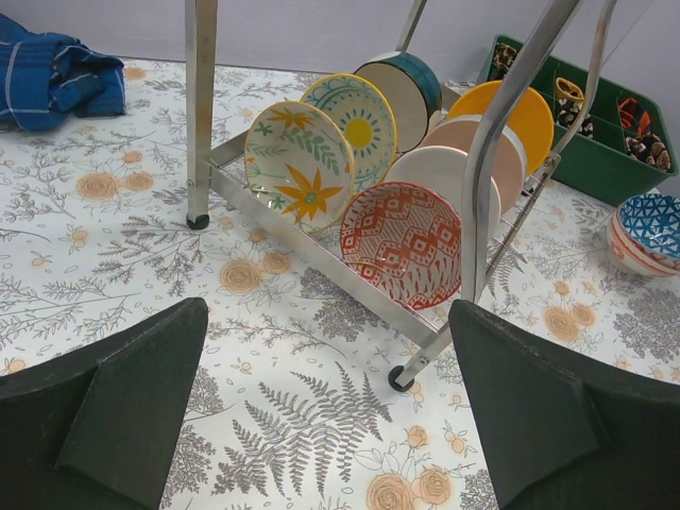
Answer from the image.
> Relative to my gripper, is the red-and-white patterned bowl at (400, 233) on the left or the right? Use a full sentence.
The side of the gripper that the red-and-white patterned bowl at (400, 233) is on is the right.
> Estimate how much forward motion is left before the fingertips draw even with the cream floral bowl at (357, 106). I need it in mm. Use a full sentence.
In the gripper's forward direction, the gap from the tips to the cream floral bowl at (357, 106) measures 310 mm.
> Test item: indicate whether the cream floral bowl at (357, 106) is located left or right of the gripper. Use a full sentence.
From the hand's current position, the cream floral bowl at (357, 106) is to the right.
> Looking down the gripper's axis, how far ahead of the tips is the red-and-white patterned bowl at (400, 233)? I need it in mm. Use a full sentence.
The approach depth from the fingertips to the red-and-white patterned bowl at (400, 233) is about 191 mm.
